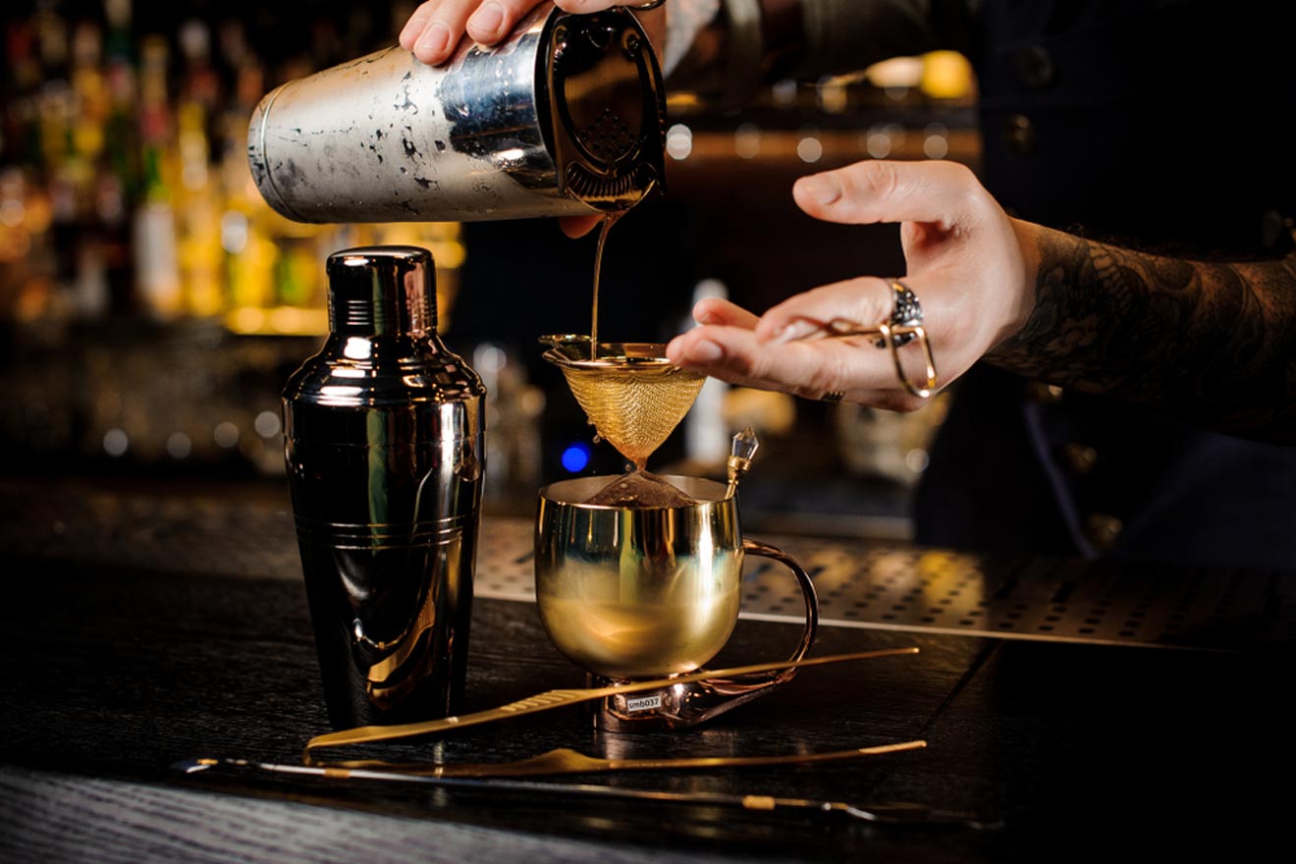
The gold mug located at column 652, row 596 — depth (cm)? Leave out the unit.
92.4
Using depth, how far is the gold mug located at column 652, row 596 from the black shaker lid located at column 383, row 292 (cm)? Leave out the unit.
17.9
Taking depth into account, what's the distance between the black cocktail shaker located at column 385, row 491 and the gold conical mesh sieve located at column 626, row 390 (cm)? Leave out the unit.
11.9
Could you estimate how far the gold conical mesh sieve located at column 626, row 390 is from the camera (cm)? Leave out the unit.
95.6
